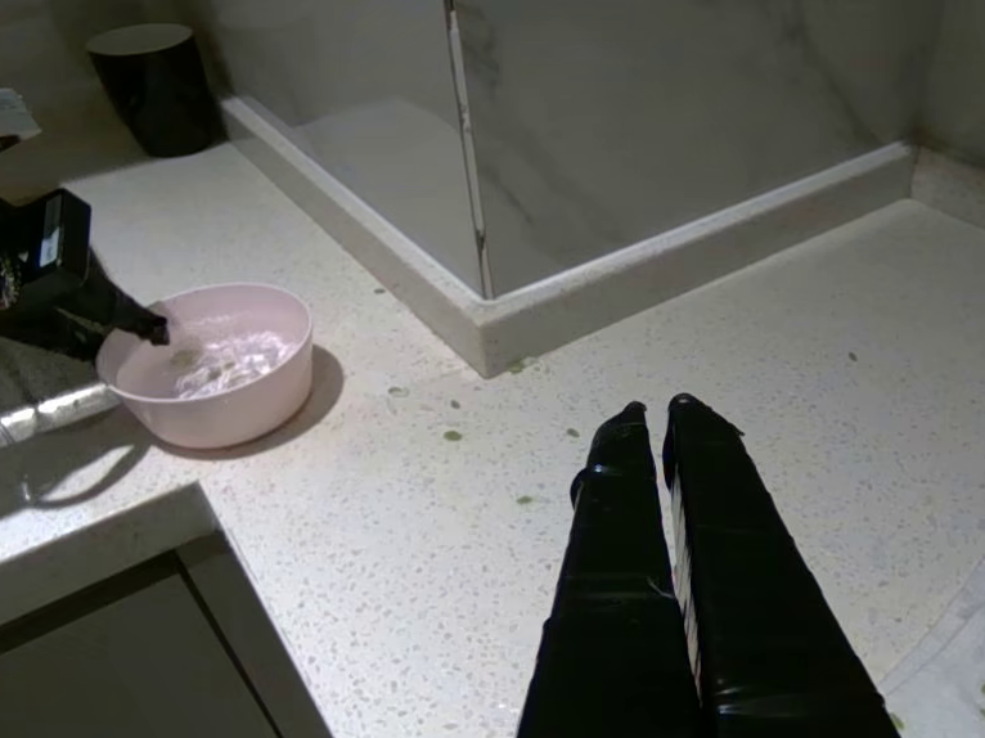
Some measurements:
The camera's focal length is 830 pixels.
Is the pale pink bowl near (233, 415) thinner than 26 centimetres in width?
yes
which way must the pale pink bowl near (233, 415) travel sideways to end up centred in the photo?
right
